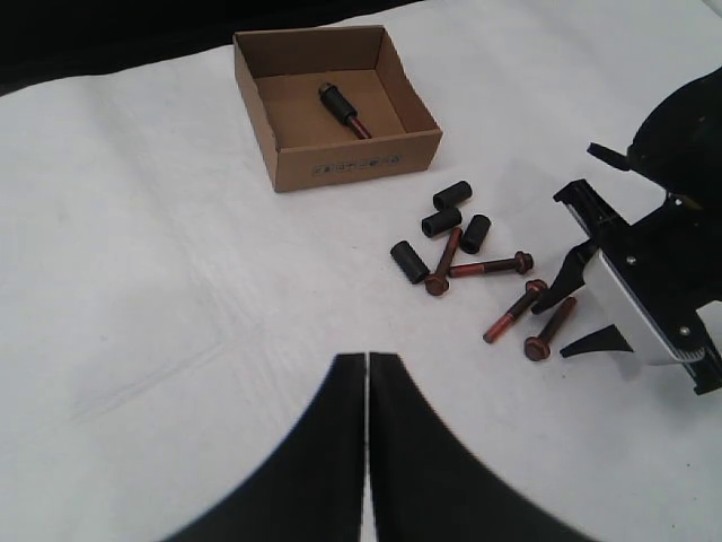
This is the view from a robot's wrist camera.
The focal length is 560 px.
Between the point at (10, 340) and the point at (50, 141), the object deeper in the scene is the point at (50, 141).
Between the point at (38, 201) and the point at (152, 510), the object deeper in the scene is the point at (38, 201).
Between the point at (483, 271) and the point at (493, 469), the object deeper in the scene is the point at (483, 271).
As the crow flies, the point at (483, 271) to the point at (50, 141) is 36.9cm.
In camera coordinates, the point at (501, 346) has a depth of 43.3cm.
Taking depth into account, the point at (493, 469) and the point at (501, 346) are 9.2cm apart.
